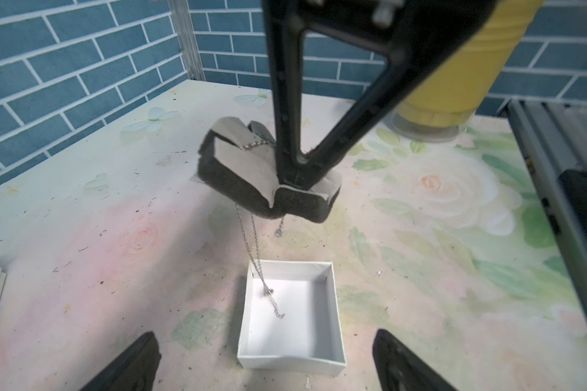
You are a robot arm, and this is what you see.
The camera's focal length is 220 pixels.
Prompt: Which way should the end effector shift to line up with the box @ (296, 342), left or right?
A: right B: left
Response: A

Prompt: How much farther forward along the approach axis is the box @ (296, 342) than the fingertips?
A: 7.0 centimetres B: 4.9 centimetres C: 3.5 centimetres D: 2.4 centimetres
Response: B

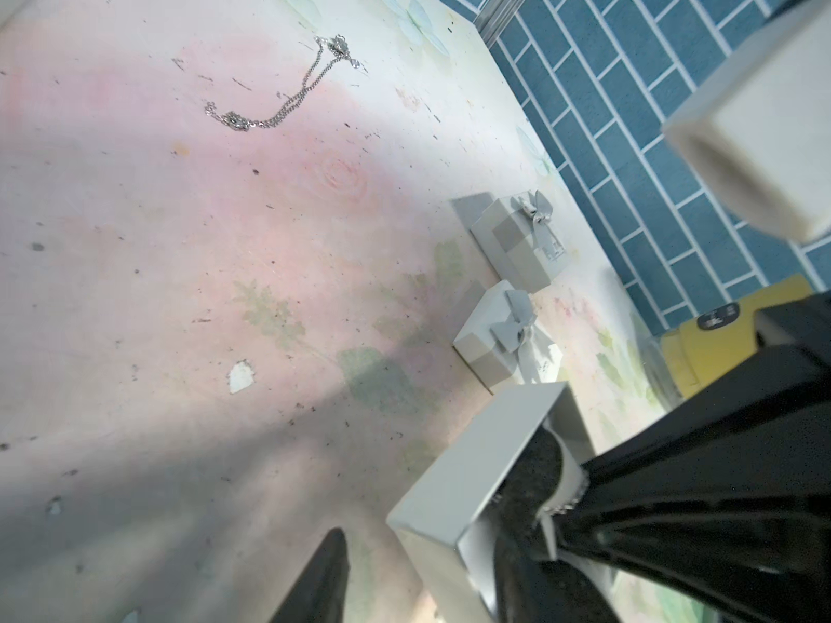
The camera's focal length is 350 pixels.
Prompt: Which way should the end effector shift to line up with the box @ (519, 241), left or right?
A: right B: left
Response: A

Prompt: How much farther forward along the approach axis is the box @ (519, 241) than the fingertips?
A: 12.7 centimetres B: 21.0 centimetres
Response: B

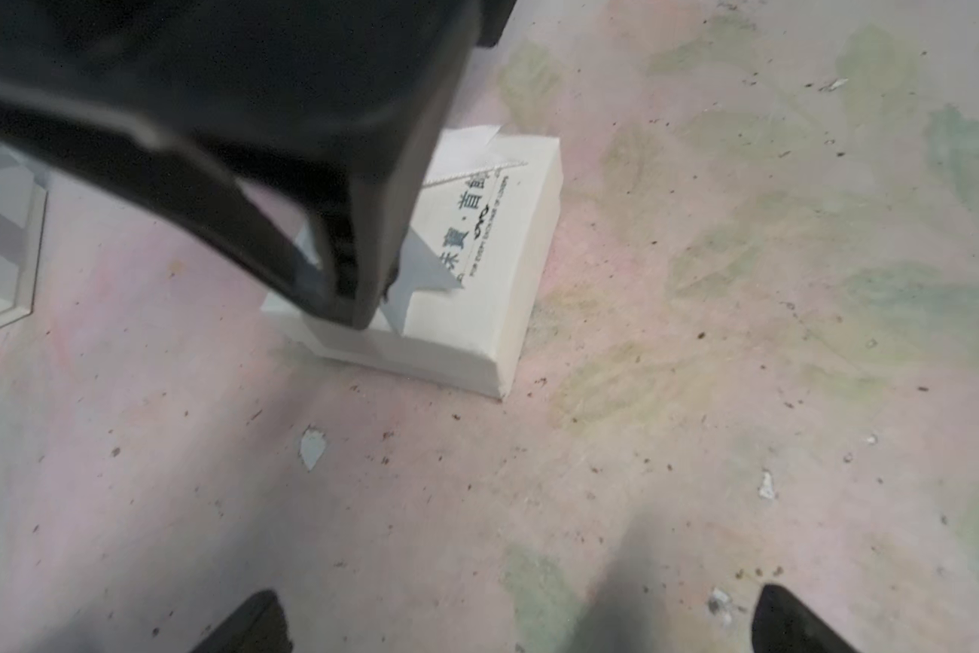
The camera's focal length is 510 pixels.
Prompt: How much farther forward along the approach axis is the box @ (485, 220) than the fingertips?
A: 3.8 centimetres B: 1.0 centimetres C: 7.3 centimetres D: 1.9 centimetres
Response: C

